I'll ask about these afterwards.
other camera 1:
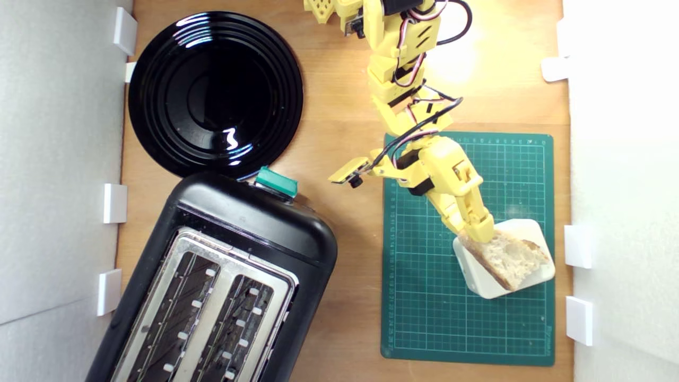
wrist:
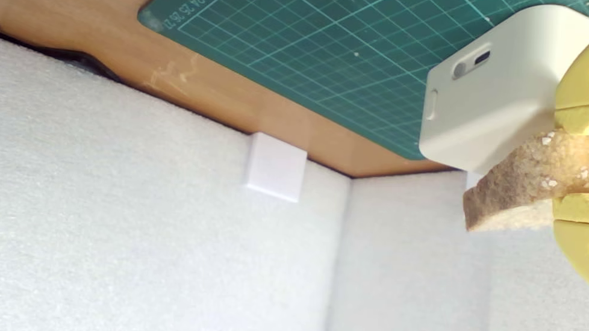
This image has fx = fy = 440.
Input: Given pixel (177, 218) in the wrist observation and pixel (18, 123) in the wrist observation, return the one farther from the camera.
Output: Pixel (177, 218) in the wrist observation.
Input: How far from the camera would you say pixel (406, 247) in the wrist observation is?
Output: 51.9 cm.
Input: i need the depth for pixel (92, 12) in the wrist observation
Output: 34.4 cm.
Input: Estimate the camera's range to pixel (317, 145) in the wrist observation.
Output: 53.8 cm.
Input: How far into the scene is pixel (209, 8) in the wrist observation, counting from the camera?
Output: 30.0 cm.
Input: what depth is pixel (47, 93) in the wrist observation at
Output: 41.5 cm.
